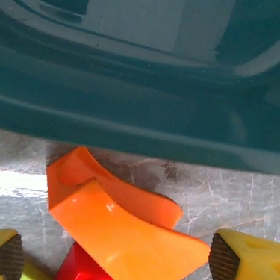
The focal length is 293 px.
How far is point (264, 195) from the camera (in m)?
0.159
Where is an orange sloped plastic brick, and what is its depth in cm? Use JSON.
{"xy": [127, 243], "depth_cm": 10.7}
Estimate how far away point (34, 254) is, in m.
0.138
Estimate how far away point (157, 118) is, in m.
0.063
